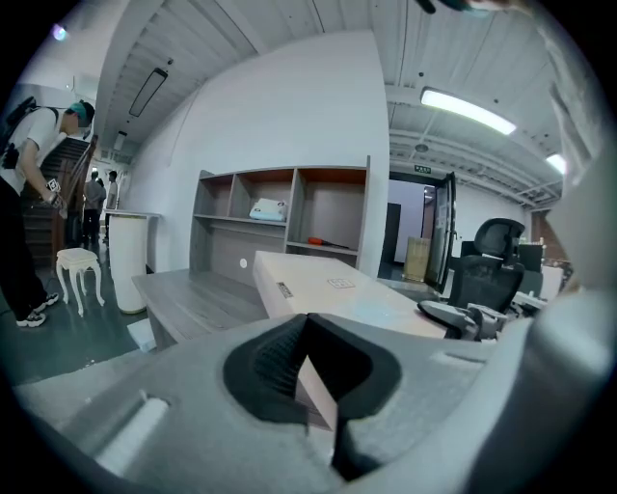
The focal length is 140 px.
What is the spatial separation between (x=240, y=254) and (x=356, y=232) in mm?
588

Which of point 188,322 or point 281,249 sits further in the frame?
point 281,249

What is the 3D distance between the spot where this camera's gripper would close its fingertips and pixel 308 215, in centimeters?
53.9

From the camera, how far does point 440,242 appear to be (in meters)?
2.420

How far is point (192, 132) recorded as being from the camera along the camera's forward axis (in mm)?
925

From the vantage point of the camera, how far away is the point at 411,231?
3432 mm

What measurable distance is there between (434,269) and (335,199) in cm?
330.3

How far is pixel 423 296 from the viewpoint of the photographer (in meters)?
2.404

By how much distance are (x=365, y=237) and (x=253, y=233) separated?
0.528m

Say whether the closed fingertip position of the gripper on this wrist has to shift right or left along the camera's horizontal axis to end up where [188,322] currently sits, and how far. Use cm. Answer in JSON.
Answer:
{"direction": "left", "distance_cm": 37.7}

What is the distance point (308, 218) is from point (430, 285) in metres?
3.450

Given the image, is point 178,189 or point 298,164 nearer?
point 298,164

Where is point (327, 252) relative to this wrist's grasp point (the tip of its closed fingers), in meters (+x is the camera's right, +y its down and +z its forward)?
(0.067, -0.019, 0.488)

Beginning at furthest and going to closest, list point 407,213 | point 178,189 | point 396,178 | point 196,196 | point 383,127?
point 407,213 > point 396,178 > point 178,189 > point 196,196 > point 383,127

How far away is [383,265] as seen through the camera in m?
4.101

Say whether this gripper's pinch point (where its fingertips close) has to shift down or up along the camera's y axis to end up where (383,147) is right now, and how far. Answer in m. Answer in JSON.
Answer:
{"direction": "up", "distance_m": 0.466}

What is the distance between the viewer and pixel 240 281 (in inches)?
29.19

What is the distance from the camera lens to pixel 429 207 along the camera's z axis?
3.013 m

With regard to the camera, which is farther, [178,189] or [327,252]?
[178,189]

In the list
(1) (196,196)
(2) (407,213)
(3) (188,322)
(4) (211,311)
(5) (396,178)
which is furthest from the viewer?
(2) (407,213)

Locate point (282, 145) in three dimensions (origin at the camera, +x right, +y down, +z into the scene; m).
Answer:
(-0.131, -0.494, 0.642)

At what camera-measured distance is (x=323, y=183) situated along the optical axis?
59.4cm

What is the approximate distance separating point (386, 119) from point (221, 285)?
1.121 metres

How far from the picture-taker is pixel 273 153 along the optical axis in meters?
0.659

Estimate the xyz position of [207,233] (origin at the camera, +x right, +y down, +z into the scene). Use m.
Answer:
(-0.620, -0.067, 0.788)

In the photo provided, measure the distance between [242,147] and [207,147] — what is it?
0.401 m

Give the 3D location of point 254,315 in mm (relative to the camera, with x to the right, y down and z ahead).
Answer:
(-191, 255, 468)
